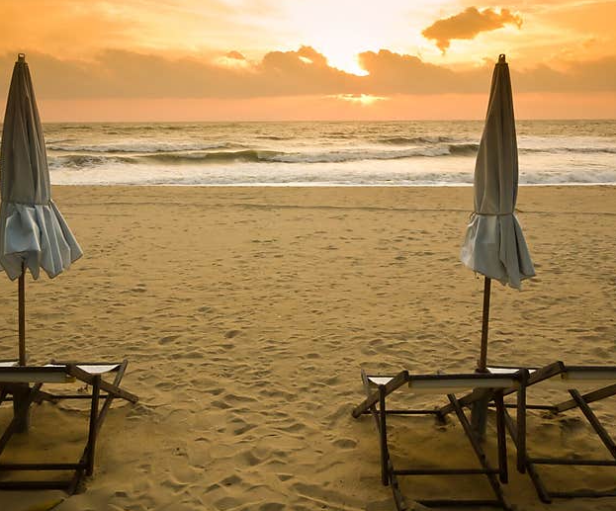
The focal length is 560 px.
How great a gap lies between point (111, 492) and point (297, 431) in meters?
1.39

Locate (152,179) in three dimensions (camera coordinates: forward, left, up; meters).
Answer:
(25.00, 7.10, 3.49)

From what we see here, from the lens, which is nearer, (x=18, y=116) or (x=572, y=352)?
(x=18, y=116)

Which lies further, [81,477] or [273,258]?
[273,258]

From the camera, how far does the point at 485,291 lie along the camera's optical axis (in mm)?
3980

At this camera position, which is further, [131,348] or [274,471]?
[131,348]

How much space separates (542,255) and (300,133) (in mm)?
55535

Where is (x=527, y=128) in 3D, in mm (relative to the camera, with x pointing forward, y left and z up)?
(78779, -30373, 17673)

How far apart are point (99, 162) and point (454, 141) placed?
1216 inches

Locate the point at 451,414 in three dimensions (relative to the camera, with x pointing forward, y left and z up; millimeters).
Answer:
(4623, -1136, -1263)

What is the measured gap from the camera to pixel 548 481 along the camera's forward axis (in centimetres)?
378

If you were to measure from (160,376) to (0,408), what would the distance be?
1325 millimetres

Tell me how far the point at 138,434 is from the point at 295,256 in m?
5.74

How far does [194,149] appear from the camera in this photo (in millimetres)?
41105

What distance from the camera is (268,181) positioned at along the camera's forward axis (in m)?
25.0

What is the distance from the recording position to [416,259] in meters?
9.59

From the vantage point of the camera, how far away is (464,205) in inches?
603

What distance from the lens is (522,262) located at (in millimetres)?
3754

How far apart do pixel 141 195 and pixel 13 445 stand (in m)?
13.8

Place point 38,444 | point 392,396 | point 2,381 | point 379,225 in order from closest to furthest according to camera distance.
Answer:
1. point 2,381
2. point 38,444
3. point 392,396
4. point 379,225

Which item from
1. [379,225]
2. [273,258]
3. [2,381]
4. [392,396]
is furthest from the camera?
[379,225]

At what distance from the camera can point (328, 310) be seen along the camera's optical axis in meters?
7.02

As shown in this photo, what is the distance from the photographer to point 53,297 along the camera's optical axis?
7289mm
